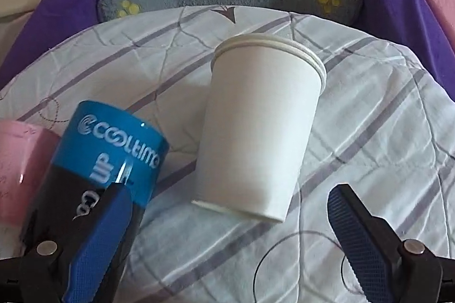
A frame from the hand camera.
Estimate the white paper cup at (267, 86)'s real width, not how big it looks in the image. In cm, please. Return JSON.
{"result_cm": 5.7}
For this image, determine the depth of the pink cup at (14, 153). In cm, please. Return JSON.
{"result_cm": 14.9}
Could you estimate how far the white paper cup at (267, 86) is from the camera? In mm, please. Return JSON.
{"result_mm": 151}
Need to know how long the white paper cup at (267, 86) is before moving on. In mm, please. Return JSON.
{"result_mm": 94}
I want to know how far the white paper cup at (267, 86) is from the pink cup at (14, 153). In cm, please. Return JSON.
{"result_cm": 15.9}
